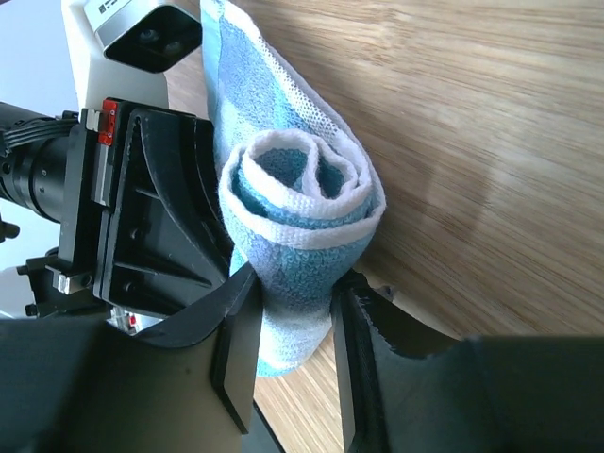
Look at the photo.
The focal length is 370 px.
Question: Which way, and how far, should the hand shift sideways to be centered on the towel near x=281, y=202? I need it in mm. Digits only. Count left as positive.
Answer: 3

